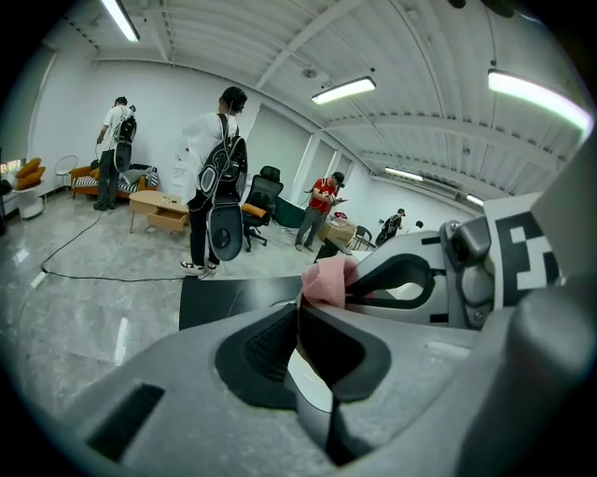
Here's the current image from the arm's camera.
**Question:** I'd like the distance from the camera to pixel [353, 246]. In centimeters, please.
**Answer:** I'd say 380.7 cm.

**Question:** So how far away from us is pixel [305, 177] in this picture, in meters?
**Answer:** I'd estimate 3.692 m.

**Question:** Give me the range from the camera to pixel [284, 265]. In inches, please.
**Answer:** Pixel [284, 265] sits about 73.9 in away.

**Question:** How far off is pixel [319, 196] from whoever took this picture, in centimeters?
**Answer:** Pixel [319, 196] sits about 213.7 cm away.

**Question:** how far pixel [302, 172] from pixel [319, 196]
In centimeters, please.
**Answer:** Somewhere around 183.7 cm.

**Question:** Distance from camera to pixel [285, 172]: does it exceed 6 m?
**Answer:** no

